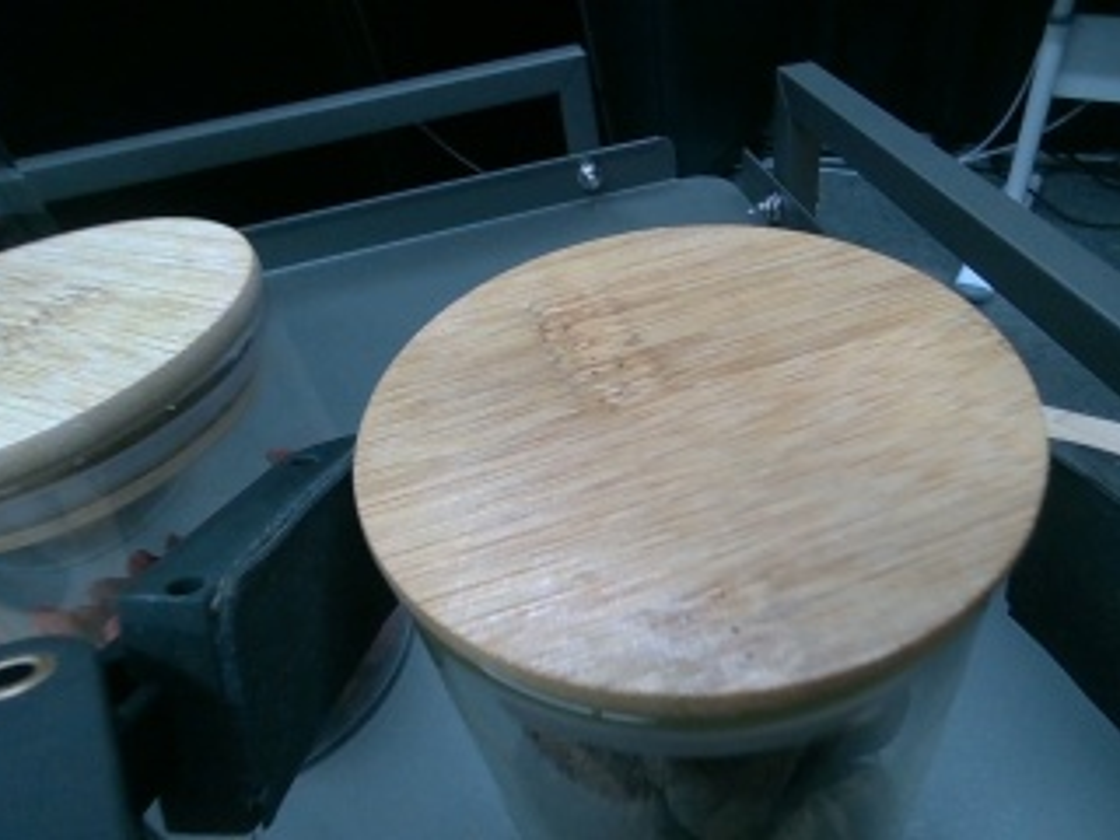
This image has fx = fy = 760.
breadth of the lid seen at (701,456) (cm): 6.2
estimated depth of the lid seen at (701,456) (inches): 2.8
